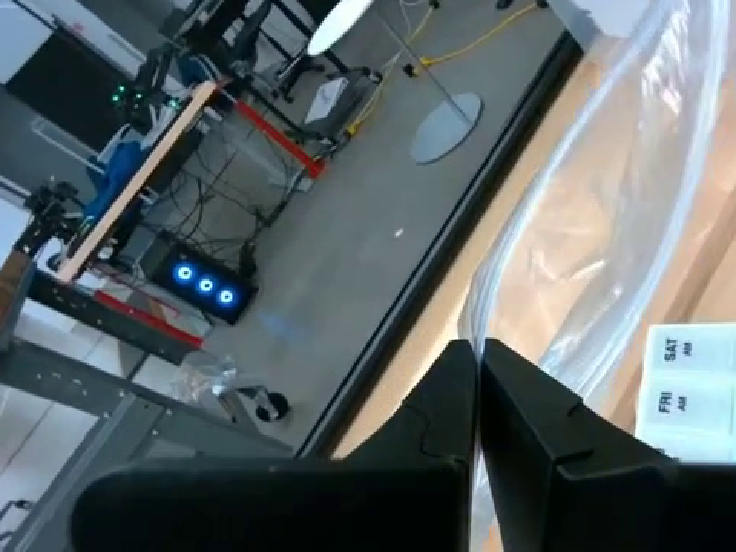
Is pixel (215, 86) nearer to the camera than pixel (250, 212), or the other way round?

pixel (215, 86)

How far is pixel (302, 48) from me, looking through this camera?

12.5 feet

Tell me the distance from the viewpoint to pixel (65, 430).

12.0 feet

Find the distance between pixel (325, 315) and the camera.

7.1 feet

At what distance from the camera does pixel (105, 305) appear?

5.3 feet

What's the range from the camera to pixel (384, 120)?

9.3 feet

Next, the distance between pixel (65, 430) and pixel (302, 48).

10.6 feet

